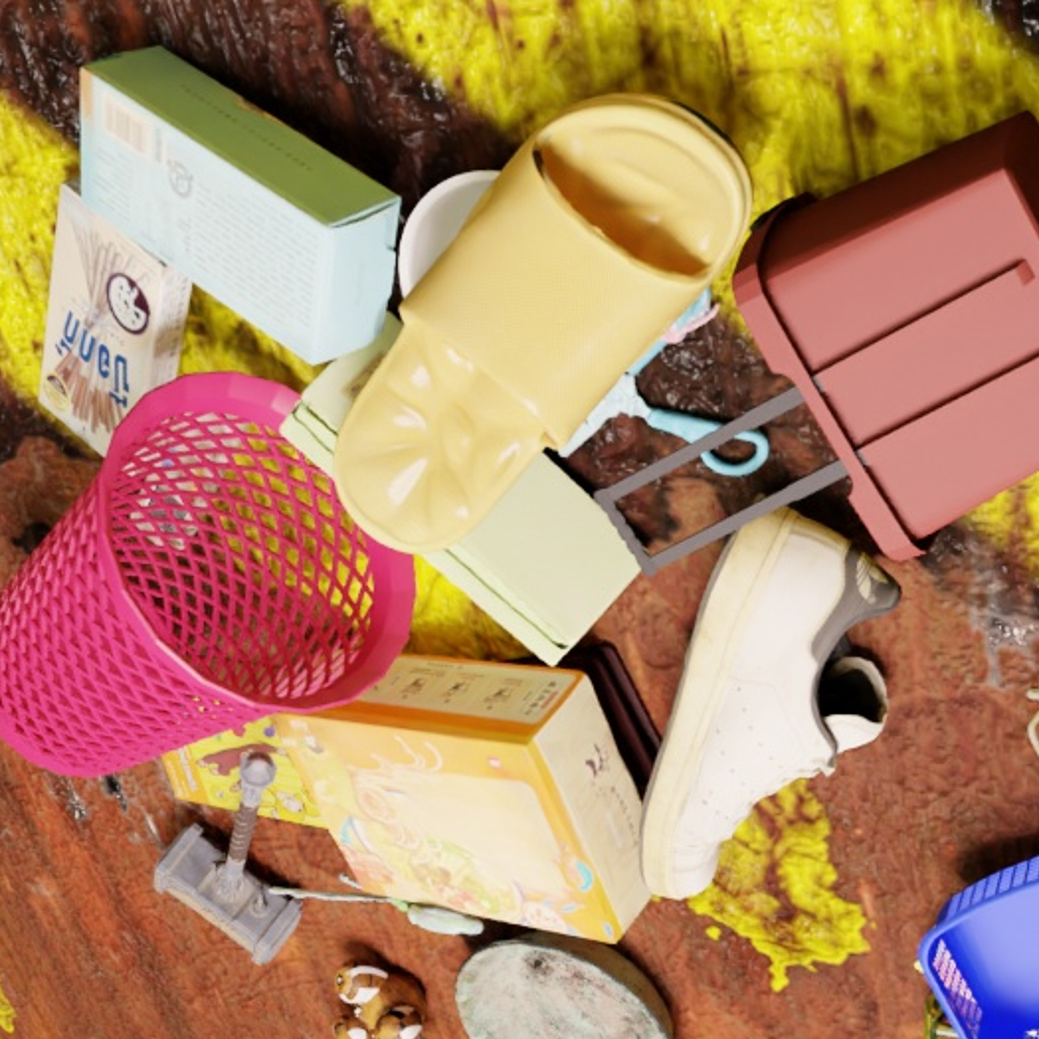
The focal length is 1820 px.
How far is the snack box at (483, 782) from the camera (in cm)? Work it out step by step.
Endpoints: (281, 736), (643, 806)
Actual span ≈ 20.8 cm
Span in pixels = sqrt((643 - 281)^2 + (806 - 736)^2) = 369 px
Depth = focal length * actual span / span in pixels = 1820 * 20.8 / 369 = 102.6 cm
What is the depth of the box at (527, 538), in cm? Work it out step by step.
Endpoints: (326, 364), (602, 616)
Actual span ≈ 19.1 cm
Span in pixels = sqrt((602 - 326)^2 + (616 - 364)^2) = 374 px
Depth = focal length * actual span / span in pixels = 1820 * 19.1 / 374 = 92.9 cm
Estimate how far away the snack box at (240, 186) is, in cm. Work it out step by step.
Endpoints: (80, 97), (389, 303)
Actual span ≈ 17.6 cm
Span in pixels = sqrt((389 - 80)^2 + (303 - 97)^2) = 371 px
Depth = focal length * actual span / span in pixels = 1820 * 17.6 / 371 = 86.3 cm
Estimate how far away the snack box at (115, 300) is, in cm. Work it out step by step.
Endpoints: (68, 182), (103, 453)
Actual span ≈ 14.8 cm
Span in pixels = sqrt((103 - 68)^2 + (453 - 182)^2) = 273 px
Depth = focal length * actual span / span in pixels = 1820 * 14.8 / 273 = 98.7 cm
